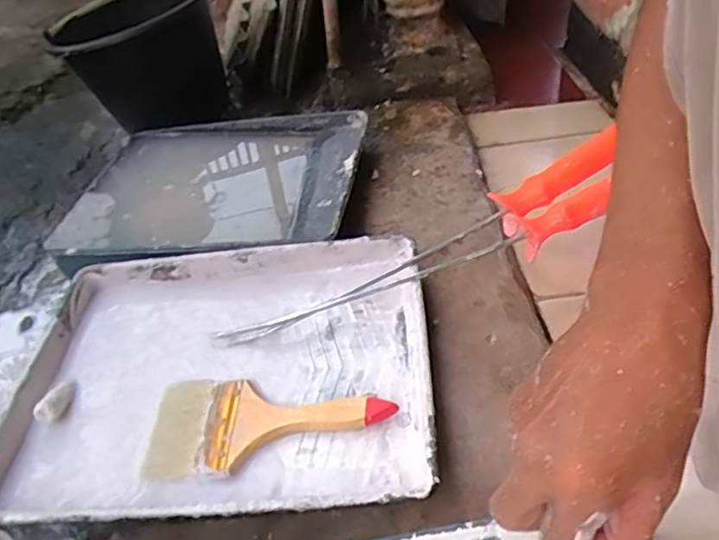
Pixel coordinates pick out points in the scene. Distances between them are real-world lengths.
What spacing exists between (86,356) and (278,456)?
22.2 centimetres

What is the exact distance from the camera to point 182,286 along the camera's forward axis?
63.9cm

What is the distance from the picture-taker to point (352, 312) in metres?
0.574

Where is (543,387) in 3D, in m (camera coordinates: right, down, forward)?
(0.087, 0.056, 0.288)

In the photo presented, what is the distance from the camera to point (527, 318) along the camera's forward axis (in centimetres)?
56.2

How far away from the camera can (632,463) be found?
0.254 m

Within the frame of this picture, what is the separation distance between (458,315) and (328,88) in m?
0.541

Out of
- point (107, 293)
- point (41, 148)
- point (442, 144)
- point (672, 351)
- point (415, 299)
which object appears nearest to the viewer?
point (672, 351)

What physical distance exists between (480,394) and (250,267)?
266mm

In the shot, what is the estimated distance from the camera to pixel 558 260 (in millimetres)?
640

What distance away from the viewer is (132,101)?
1.032 meters

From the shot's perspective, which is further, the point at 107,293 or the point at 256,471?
the point at 107,293

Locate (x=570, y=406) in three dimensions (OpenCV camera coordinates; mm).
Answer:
(93, 61, 270)

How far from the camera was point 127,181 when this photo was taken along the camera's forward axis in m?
0.791

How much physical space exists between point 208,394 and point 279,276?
6.00 inches

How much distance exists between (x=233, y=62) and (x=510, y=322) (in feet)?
2.559

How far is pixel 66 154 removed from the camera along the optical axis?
103.6 cm

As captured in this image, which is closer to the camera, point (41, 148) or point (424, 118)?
point (424, 118)

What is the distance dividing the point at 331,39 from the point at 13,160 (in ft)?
1.818

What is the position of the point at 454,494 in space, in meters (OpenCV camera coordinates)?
(0.069, 0.163, 0.442)

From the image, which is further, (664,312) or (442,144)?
(442,144)

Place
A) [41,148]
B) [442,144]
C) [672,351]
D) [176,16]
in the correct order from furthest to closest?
[41,148]
[176,16]
[442,144]
[672,351]

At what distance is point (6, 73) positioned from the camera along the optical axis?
120.0 cm
